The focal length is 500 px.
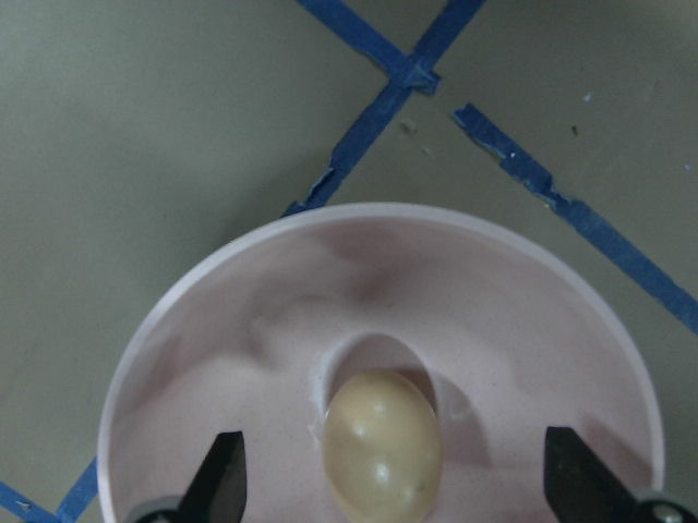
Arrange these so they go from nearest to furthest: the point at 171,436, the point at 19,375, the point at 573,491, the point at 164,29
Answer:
the point at 573,491 < the point at 171,436 < the point at 164,29 < the point at 19,375

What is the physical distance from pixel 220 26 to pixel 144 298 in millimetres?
104

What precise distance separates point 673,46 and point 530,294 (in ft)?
0.360

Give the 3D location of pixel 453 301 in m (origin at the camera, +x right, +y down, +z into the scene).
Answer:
(0.036, 0.015, 0.181)

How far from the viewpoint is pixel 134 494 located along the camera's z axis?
143 millimetres

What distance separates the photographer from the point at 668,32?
0.179 meters

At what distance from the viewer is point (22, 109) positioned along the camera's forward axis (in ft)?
0.599

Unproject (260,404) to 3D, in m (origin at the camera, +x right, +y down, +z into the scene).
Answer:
(-0.035, 0.054, 0.190)

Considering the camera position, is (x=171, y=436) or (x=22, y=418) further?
(x=22, y=418)

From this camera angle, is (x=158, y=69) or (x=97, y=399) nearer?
(x=158, y=69)

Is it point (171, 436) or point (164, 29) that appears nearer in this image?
point (171, 436)

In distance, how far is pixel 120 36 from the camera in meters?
0.178

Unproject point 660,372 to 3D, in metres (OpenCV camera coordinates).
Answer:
(0.123, 0.045, 0.201)

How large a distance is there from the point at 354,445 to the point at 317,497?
0.043 meters

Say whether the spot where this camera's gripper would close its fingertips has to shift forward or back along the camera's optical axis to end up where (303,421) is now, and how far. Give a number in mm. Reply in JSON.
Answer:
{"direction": "forward", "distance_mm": 34}

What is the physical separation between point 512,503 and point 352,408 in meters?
0.068

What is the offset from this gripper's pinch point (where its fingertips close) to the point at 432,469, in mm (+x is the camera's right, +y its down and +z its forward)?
(14, 11, 7)

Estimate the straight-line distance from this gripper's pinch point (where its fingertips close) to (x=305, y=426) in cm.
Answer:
4.6

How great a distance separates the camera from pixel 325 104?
18.3 cm

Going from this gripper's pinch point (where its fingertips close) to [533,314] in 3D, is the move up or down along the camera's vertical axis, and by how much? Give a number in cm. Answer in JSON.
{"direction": "up", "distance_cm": 4.1}

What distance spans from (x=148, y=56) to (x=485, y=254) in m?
0.136

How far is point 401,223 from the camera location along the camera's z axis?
0.143 m

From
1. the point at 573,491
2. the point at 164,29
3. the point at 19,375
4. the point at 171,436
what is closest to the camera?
the point at 573,491

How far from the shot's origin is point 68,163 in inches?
7.33

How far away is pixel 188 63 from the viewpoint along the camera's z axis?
180mm

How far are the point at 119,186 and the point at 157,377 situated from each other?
8.1 centimetres

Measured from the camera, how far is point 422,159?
186 millimetres
